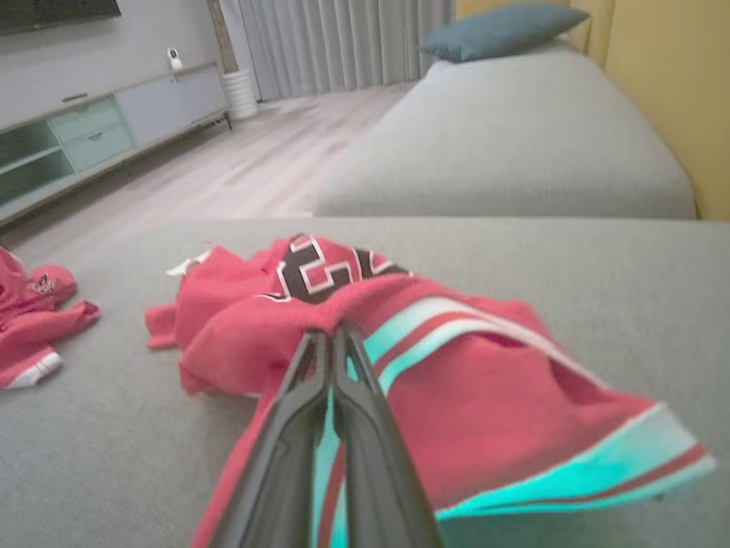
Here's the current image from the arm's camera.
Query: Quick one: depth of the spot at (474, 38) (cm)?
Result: 145.4 centimetres
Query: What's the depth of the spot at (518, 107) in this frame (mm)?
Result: 786 millimetres
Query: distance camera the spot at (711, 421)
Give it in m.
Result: 0.189 metres
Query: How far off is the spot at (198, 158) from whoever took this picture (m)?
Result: 2.431 metres
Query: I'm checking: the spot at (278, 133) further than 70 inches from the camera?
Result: yes
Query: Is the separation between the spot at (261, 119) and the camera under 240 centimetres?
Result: no
